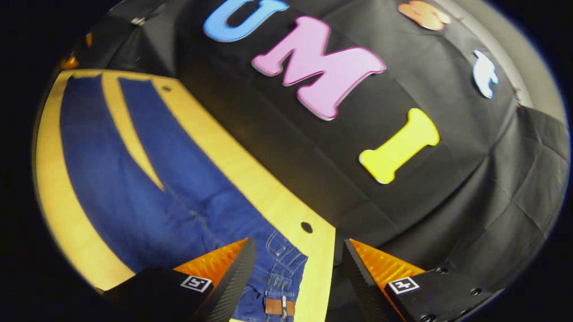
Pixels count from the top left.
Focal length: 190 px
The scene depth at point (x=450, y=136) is 413 mm.
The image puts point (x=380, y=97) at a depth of 446 mm.
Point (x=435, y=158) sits 451 mm from the camera.
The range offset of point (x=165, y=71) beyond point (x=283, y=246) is 177 mm.
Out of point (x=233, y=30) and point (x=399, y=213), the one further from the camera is point (x=399, y=213).
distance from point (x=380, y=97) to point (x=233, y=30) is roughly 565 mm
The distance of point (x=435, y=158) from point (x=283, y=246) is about 562 mm.
